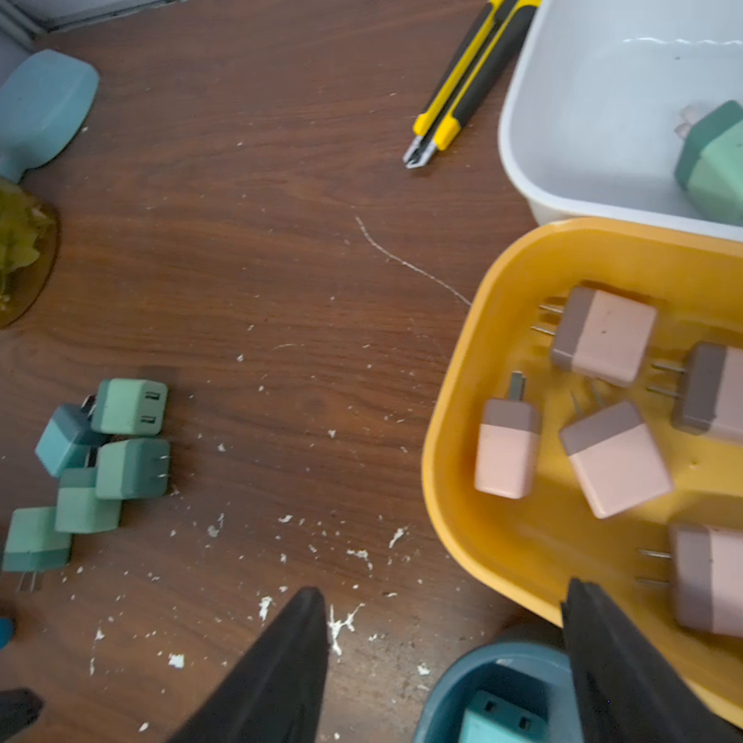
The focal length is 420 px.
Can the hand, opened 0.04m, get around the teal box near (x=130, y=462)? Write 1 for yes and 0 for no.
0
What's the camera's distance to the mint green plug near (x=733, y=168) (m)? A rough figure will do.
0.21
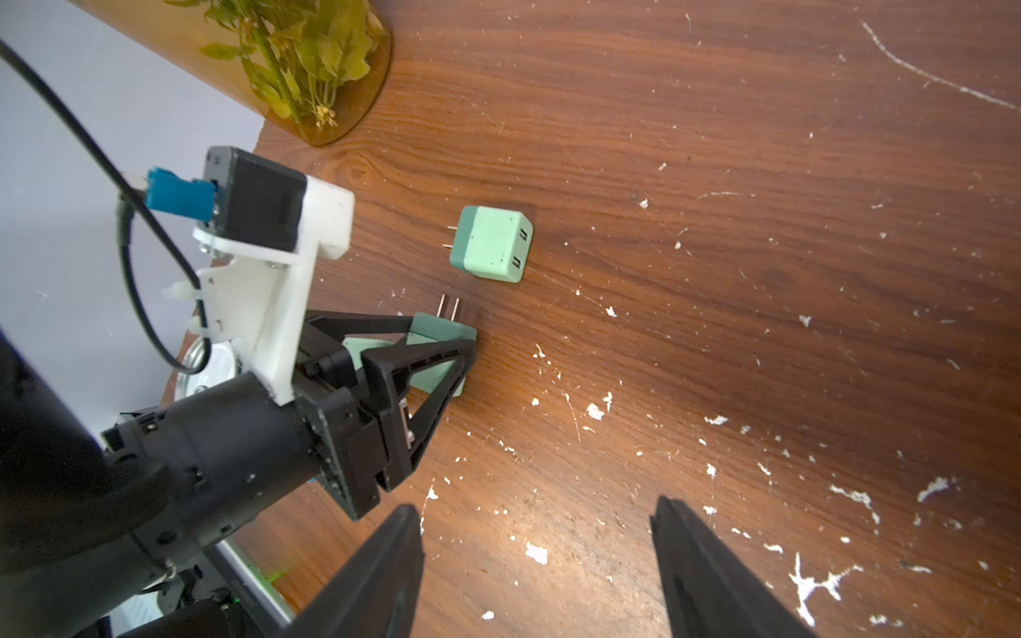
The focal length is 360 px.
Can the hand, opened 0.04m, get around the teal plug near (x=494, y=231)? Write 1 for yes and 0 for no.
0
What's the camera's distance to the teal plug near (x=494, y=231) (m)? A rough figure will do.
0.25
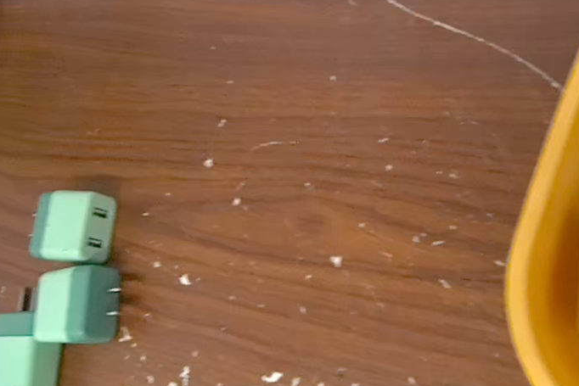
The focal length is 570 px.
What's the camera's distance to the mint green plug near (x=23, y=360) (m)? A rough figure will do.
0.36
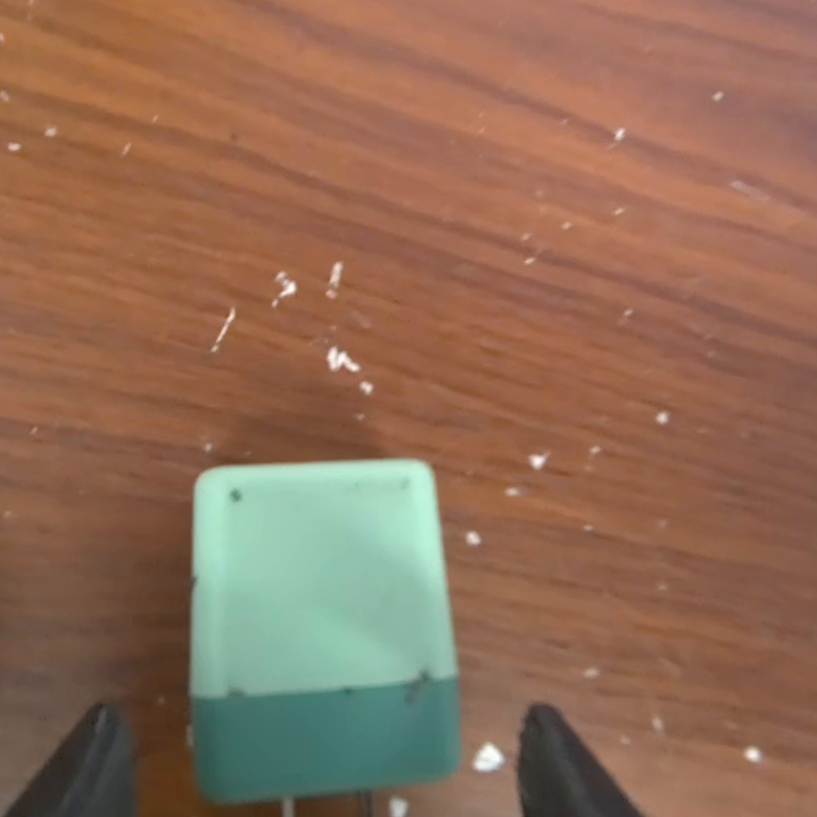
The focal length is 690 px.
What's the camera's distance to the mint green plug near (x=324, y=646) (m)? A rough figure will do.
0.10
